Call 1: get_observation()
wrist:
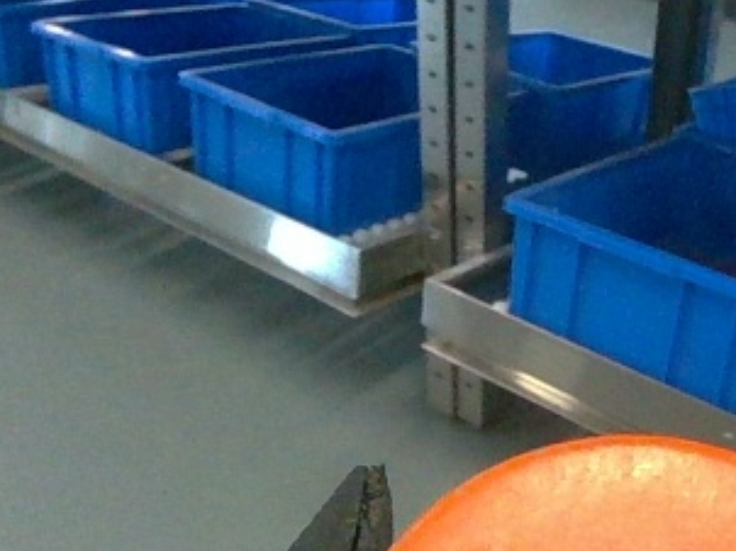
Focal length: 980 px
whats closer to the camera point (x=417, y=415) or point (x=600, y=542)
point (x=600, y=542)
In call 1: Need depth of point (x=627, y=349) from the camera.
1.10 metres
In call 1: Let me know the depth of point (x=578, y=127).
1.74 metres
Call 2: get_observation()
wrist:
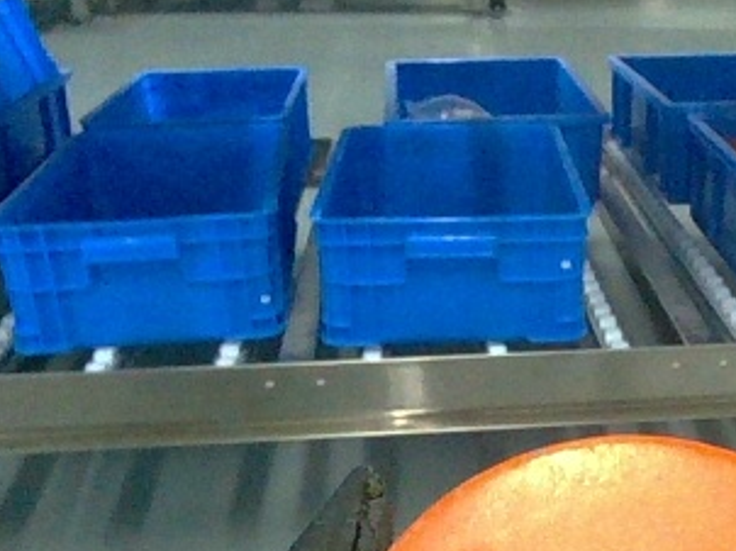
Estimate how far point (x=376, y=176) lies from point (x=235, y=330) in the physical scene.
0.41 metres
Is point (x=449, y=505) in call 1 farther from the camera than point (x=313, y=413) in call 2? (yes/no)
no
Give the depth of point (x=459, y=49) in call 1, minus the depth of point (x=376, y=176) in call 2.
-0.27 metres
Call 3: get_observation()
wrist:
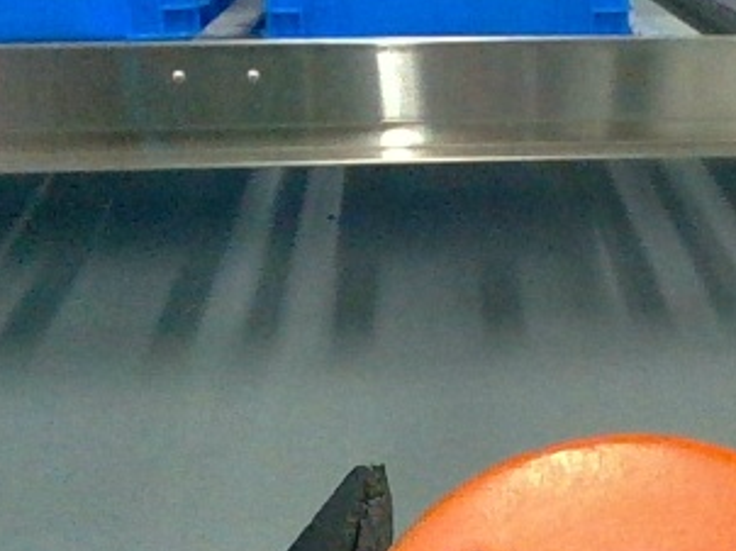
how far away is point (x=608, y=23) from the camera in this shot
0.81 metres
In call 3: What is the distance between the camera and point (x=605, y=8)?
0.81 metres
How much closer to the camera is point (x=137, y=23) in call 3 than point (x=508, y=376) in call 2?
0.24 metres
